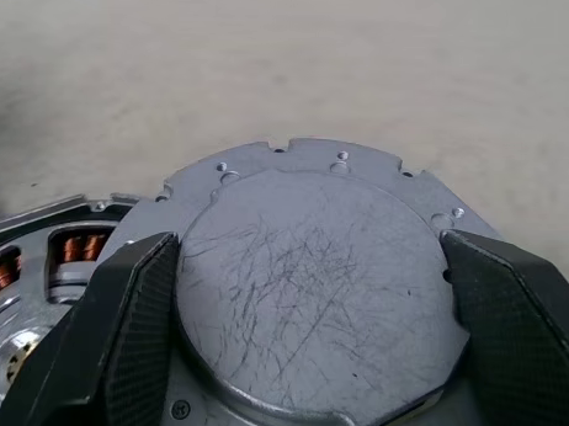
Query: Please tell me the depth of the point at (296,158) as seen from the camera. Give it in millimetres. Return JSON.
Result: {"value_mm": 120}
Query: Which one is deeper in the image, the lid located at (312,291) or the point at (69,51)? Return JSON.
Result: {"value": "point at (69,51)"}
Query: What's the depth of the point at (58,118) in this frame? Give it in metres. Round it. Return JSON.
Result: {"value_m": 0.18}
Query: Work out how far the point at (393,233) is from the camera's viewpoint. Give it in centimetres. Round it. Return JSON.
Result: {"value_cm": 10}
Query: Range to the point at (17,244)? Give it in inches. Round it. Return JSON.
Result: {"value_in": 5}
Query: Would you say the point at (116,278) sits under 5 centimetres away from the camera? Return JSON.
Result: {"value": false}
